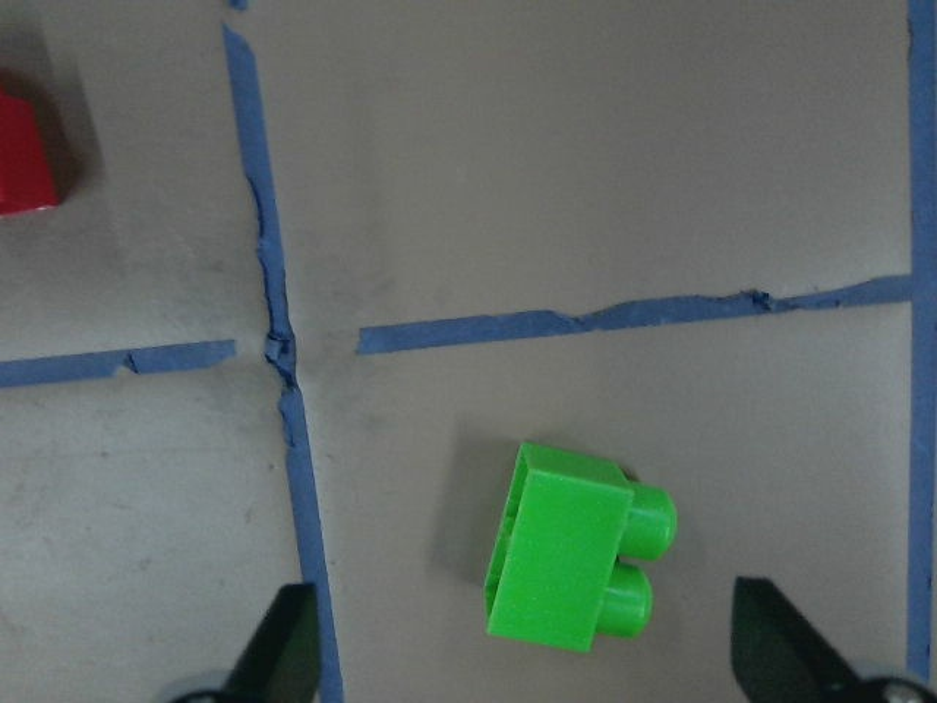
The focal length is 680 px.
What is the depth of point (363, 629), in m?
0.28
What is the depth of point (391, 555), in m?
0.27
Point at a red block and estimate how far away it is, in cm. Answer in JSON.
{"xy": [27, 189], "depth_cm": 22.8}
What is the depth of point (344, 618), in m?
0.28
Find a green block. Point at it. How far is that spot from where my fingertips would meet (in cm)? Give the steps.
Where the fingertips would meet: at (521, 596), depth: about 16.0 cm
Green block: at (558, 586), depth: about 23.6 cm
Ahead = object depth - fingertip depth = 23.6 - 16.0 = 7.6 cm
Right of the fingertips: about 1.8 cm
Down from the fingertips: about 2.4 cm
Distance = sqrt(ahead^2 + right^2 + down^2) = sqrt(7.6^2 + 1.8^2 + 2.4^2) = 8.2 cm
